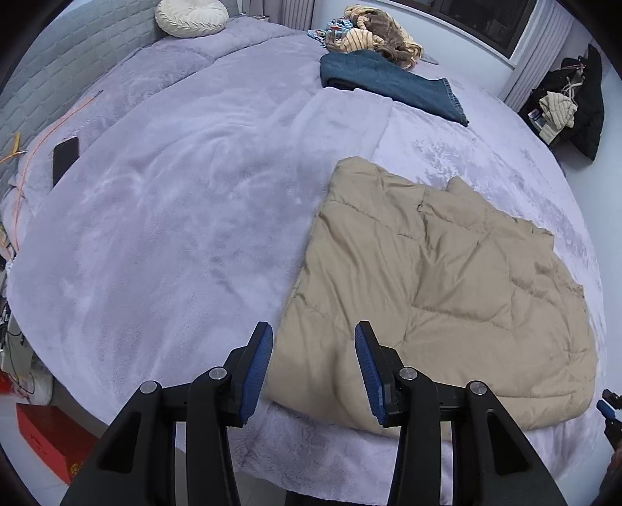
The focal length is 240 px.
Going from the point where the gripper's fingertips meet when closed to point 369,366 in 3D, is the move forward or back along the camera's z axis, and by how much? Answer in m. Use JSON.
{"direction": "back", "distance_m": 0.049}

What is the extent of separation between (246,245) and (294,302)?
8.2cm

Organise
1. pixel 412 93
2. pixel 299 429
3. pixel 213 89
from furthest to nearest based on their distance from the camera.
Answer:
pixel 412 93, pixel 213 89, pixel 299 429

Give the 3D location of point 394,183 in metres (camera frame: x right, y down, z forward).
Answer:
(0.105, -0.102, 0.278)

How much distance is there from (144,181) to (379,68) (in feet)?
2.22

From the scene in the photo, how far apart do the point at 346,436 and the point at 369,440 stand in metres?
0.02

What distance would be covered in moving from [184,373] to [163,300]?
0.07m

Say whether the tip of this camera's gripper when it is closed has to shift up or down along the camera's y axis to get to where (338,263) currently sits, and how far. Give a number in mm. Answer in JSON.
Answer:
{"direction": "up", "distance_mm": 36}

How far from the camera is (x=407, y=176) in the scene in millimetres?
338

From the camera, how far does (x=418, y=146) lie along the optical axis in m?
0.40

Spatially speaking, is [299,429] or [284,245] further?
[284,245]

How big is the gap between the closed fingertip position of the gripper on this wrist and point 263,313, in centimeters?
8.4

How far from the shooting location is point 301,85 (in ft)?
1.34

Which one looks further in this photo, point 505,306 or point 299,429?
point 505,306

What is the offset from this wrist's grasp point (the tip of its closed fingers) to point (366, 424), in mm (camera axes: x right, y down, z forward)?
(42, 87, 20)

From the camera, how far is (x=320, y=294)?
7.78 inches

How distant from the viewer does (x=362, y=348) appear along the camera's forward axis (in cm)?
9.4

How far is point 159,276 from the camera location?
0.20m

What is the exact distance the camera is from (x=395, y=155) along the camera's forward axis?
14.26 inches

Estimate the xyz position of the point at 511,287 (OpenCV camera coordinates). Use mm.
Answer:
(251, 28, 222)

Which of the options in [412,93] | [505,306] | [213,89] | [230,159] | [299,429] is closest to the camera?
[299,429]

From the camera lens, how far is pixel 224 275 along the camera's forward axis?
8.37 inches

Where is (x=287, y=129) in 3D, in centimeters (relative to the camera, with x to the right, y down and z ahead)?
(-3.6, -20.4, 32.1)

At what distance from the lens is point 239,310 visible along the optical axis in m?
0.20

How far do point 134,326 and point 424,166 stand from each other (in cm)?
47.4

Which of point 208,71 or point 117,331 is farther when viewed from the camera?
point 208,71

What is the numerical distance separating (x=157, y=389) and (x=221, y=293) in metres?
0.15
